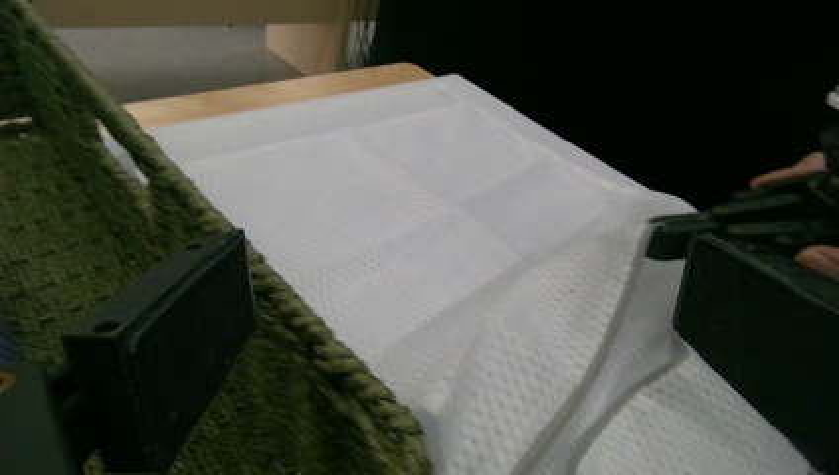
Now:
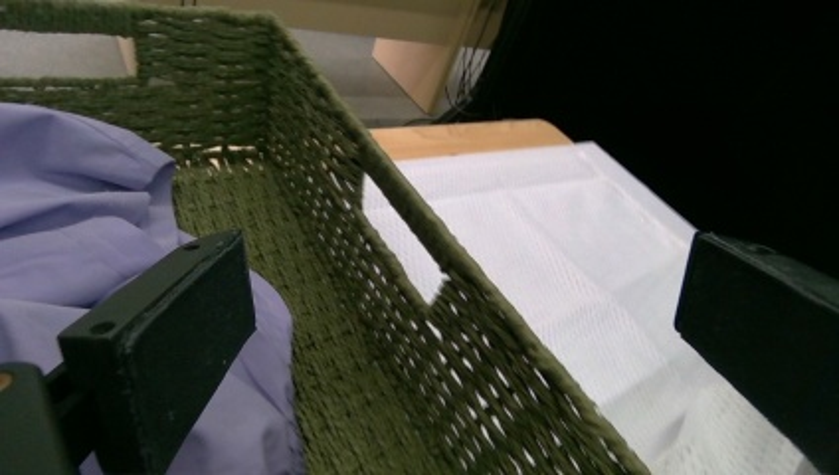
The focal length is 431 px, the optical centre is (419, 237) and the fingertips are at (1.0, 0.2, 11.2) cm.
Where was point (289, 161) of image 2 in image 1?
[56, 124]
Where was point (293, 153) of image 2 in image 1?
[53, 114]
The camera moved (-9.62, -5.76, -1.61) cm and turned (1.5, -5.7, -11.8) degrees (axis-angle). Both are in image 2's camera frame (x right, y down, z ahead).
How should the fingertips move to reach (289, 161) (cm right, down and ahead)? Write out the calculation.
Match in image 1: (56, 124)
Lens distortion: small
Corrected for the turn = (56, 124) rotated by (-1.5, 5.7, 11.8) degrees = (152, 81)
Disparity in x = 152 - 289 = -137 px
Pixels from centre = 152 - 419 = -267 px
Depth = (focal length * move right - pixels from centre * move ahead) / disparity = (431 * (-9.62) - (-267) * (-1.61)) / (-137) = (-4146.22 - 429.87) / (-137) = -4576.09 / (-137) = 33.4 cm
Right of the camera = (x - centre x) * depth / focal length = (289 - 419) * 33.4 / 431 = -10.1 cm
Down from the camera = (y - centre y) * depth / focal length = (161 - 237) * 33.4 / 431 = -5.9 cm
Offset = (right, down, depth) - fingertips = (-10.1, -5.9, 33.4) - (1.0, 0.2, 11.2) = (-11.1, -6.1, 22.2) cm
Is that point where the fingertips would close? no
